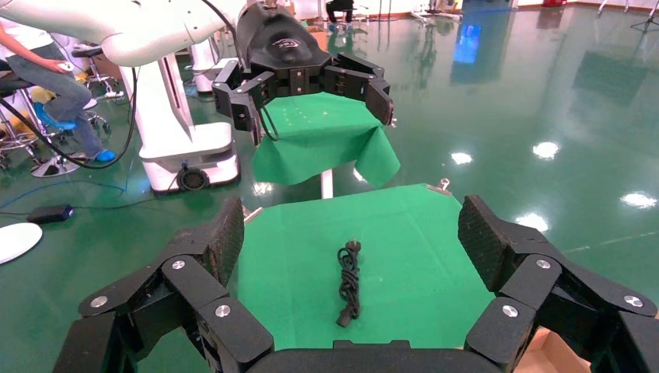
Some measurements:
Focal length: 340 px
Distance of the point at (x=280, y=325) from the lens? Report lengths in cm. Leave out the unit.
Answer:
62.0
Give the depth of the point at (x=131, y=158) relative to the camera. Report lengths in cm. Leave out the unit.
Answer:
250.2
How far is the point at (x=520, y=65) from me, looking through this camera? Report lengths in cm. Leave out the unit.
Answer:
353.5
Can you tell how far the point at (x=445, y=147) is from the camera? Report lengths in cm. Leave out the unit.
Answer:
220.0
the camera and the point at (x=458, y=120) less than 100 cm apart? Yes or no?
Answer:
No.
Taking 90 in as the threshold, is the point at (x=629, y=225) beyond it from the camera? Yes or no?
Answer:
No.
